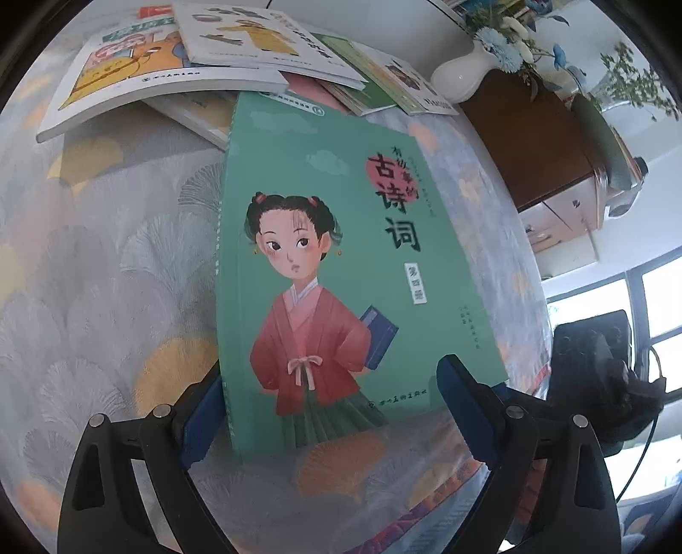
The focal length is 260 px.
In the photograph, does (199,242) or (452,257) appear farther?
(452,257)

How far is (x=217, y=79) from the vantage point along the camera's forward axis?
0.105 metres

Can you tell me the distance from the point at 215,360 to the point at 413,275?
0.399ft

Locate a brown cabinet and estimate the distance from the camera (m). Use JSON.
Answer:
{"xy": [537, 141], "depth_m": 0.380}

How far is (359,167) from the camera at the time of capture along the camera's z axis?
166 millimetres

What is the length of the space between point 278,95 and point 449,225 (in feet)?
0.542

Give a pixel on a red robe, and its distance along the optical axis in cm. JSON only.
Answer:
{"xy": [336, 328], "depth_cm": 12.3}

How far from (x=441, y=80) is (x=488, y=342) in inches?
20.74

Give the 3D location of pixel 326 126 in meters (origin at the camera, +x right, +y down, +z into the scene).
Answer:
(-0.008, -0.111, 0.162)

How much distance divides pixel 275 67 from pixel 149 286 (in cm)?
16.4

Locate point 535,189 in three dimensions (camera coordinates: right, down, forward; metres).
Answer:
(0.426, -0.203, 0.421)

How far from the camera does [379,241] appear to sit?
0.506 feet

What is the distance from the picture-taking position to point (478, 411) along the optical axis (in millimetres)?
68

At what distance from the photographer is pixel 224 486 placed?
0.282ft

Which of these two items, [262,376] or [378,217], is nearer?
[262,376]

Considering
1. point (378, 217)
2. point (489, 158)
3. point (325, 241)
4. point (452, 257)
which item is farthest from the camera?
point (489, 158)

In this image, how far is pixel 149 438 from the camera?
50mm

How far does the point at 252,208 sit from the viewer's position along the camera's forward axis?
116 mm

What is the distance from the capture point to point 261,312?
0.348 feet

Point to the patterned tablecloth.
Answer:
(107,264)
